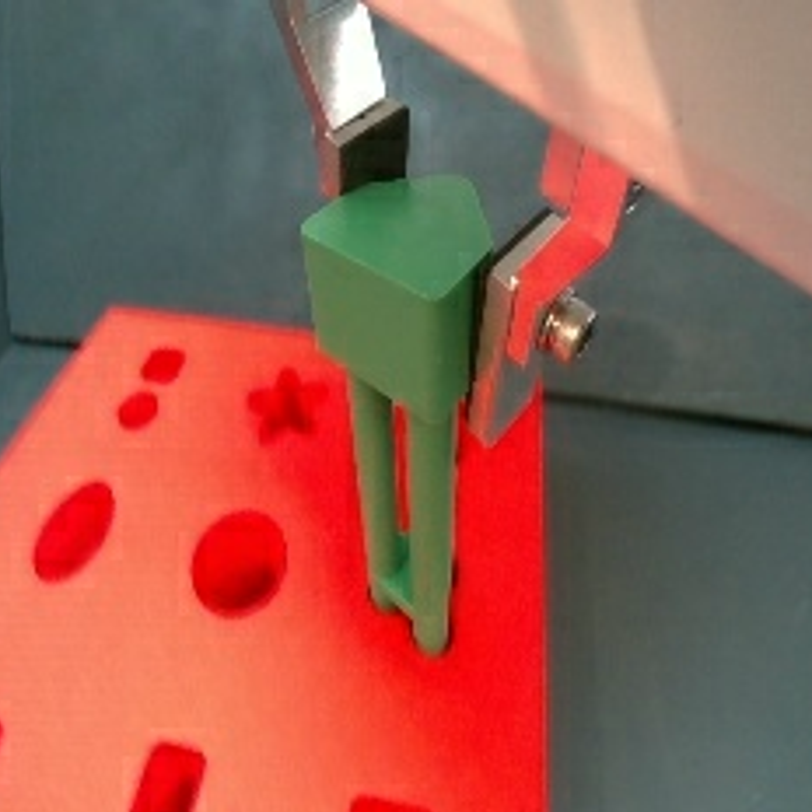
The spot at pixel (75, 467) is 0.05 metres above the tabletop.
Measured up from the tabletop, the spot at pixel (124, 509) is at 0.05 metres.
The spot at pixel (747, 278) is 0.05 metres above the tabletop.
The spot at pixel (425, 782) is 0.05 metres above the tabletop.
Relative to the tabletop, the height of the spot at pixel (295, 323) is 0.02 metres.
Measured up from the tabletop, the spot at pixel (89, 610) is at 0.05 metres.
